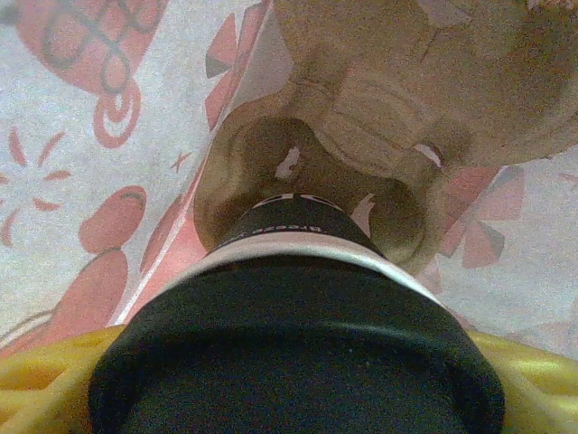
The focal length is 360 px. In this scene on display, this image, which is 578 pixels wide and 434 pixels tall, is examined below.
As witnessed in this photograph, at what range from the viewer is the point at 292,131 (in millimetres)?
131

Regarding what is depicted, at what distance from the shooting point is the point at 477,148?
0.121m

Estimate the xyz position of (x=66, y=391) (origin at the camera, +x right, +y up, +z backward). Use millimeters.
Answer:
(-40, -31, -63)

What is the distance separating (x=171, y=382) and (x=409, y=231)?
11.2cm

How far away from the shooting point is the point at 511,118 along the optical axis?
0.374 ft

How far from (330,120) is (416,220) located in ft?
0.173

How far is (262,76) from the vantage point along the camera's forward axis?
0.130 m

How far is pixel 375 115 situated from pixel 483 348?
0.078m

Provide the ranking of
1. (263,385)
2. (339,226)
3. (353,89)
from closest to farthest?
(263,385), (339,226), (353,89)

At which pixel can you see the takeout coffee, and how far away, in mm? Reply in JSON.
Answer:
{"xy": [298, 334], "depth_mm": 54}

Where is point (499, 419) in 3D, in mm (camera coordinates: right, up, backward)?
(41, -39, -68)

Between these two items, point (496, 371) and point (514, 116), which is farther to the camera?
point (514, 116)

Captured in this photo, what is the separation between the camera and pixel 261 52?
0.412 ft

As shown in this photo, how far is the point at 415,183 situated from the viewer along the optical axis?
13.2cm

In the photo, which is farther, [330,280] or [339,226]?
[339,226]

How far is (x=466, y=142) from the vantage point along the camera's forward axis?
121mm

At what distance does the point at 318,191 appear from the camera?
0.139 metres

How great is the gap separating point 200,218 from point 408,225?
8.4 centimetres
